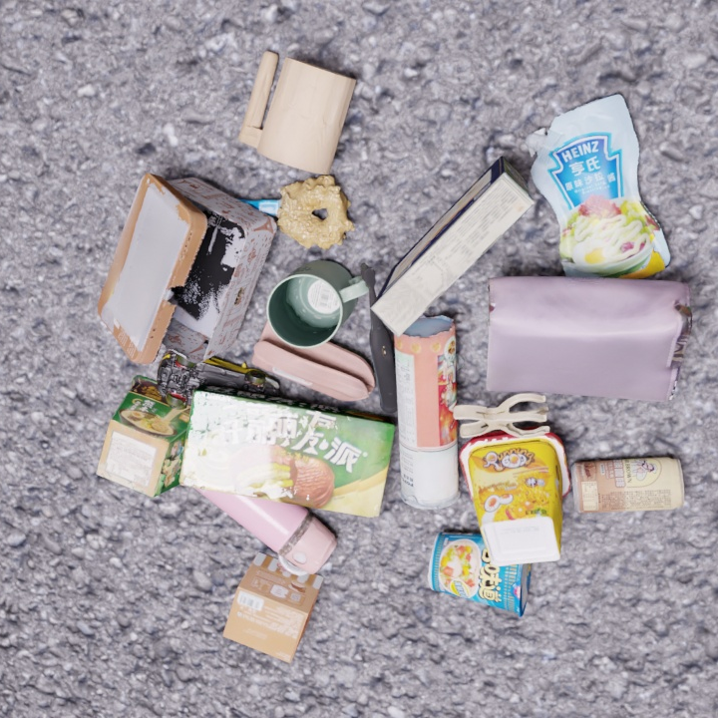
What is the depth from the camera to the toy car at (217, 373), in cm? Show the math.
Edges: (157, 373), (280, 391)
Real size across the view ~ 15.1 cm
Size in the image = sqrt((280 - 157)**2 + (391 - 373)**2) = 124 px
Focal length ~ 920 px
Distance from the camera = focal length * real size / size in the image = 920 * 15.1 / 124 = 112.0 cm
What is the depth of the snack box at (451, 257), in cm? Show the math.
Edges: (377, 317), (519, 175)
Real size across the view ~ 20.5 cm
Size in the image = sqrt((519 - 377)**2 + (317 - 175)**2) = 201 px
Distance from the camera = focal length * real size / size in the image = 920 * 20.5 / 201 = 93.8 cm
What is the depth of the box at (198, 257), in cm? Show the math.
Edges: (207, 183), (142, 364)
Real size across the view ~ 21.0 cm
Size in the image = sqrt((207 - 142)**2 + (364 - 183)**2) = 192 px
Distance from the camera = focal length * real size / size in the image = 920 * 21.0 / 192 = 100.6 cm
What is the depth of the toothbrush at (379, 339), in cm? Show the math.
Edges: (372, 268), (391, 414)
Real size across the view ~ 16.3 cm
Size in the image = sqrt((391 - 372)**2 + (414 - 268)**2) = 147 px
Distance from the camera = focal length * real size / size in the image = 920 * 16.3 / 147 = 102.0 cm
